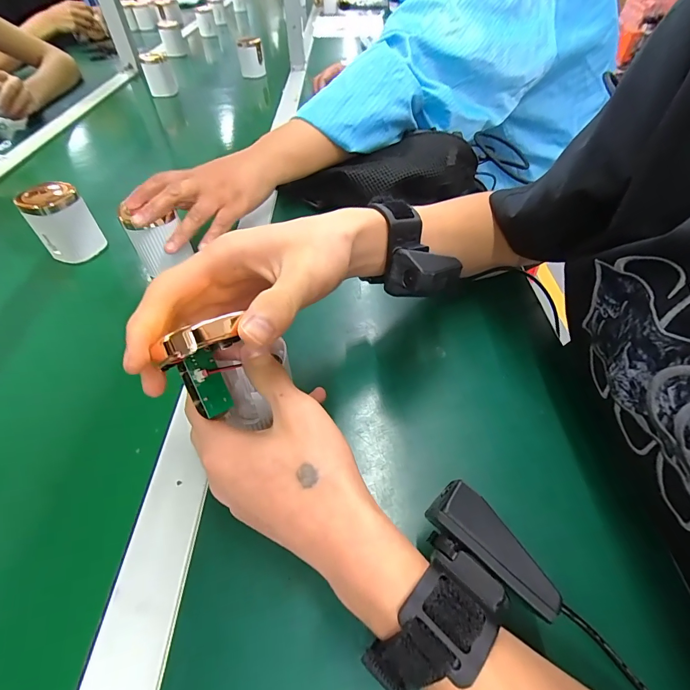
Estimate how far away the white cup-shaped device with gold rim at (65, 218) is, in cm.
42.7
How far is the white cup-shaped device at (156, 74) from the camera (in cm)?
83.0
